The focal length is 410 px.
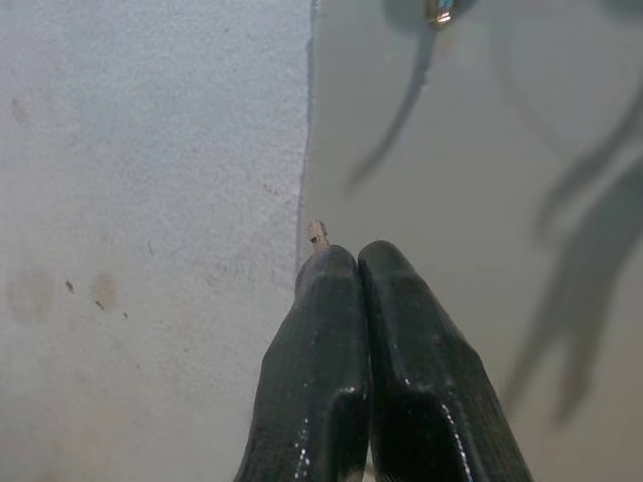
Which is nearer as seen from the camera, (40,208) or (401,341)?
(401,341)

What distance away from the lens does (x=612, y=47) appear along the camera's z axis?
4.22 inches

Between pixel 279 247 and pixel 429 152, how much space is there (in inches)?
3.08

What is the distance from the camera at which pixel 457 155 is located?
0.435 ft

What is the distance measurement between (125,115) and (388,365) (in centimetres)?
21.7

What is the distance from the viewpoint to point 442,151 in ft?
0.443

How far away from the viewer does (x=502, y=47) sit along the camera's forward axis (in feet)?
0.395

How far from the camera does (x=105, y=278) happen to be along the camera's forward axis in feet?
0.849

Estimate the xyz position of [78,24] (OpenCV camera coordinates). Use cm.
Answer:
(-13.9, -12.1, 23.0)

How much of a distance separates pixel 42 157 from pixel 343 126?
0.233m

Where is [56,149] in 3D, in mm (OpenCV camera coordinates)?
(-174, -57, 264)

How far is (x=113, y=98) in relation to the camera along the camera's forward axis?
8.85 inches

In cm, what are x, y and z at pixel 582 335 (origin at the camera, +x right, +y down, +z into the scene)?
(7.9, 3.0, 12.2)

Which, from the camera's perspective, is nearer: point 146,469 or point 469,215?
point 469,215

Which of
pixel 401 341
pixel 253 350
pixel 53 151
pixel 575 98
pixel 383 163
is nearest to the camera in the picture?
pixel 401 341

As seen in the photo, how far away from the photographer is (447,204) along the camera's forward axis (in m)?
0.137

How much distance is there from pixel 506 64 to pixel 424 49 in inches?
1.05

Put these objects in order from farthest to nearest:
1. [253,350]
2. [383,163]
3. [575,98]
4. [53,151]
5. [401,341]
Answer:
[53,151]
[253,350]
[383,163]
[575,98]
[401,341]

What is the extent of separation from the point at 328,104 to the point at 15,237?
29.7 centimetres

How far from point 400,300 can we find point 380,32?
108 mm

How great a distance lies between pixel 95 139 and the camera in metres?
0.239

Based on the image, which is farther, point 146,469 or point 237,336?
point 146,469

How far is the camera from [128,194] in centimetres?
23.2
